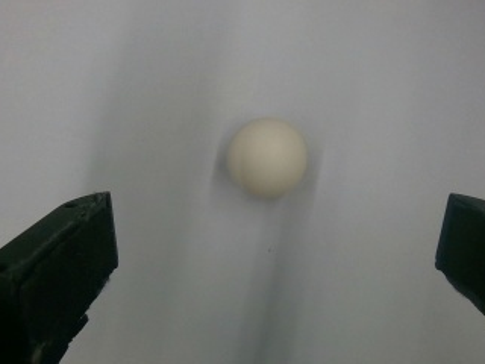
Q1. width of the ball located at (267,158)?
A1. 4.1 centimeters

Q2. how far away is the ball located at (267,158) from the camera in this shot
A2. 15.3 centimeters

